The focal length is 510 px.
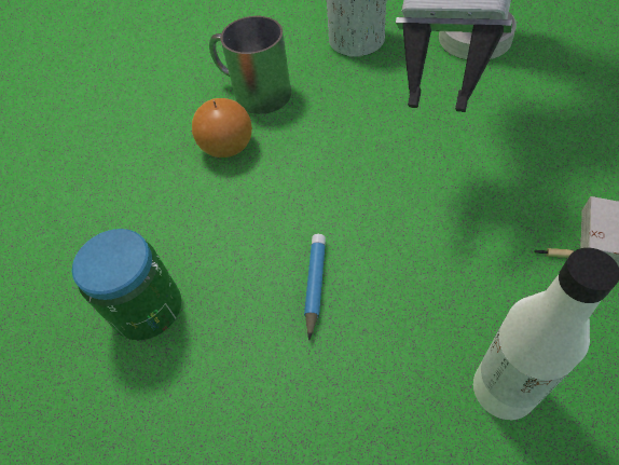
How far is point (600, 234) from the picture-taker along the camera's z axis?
55.1cm

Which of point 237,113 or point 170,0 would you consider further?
point 170,0

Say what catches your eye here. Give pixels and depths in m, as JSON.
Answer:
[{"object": "jar", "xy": [126, 284], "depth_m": 0.473}, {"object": "bottle", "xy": [544, 337], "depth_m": 0.354}, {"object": "marker", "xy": [314, 282], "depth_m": 0.562}, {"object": "mug", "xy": [255, 69], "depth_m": 0.681}]

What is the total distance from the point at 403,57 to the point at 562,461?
23.27 inches

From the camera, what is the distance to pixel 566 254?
565mm

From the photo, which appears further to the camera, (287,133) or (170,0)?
(170,0)

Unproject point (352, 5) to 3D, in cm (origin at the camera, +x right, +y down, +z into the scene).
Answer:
(6.1, -32.4, 72.7)

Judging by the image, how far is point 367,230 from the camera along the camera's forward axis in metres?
0.615

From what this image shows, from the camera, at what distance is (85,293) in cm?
48.9

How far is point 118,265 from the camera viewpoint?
0.484 m

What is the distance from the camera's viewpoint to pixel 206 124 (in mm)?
646

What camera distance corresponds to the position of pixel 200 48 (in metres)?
0.848

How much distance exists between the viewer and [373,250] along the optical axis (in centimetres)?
59.7

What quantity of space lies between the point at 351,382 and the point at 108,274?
257 mm

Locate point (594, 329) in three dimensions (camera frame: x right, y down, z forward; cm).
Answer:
(29.4, 10.0, 52.2)

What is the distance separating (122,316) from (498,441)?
0.377m

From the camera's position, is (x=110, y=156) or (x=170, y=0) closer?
(x=110, y=156)

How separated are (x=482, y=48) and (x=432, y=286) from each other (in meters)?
0.251
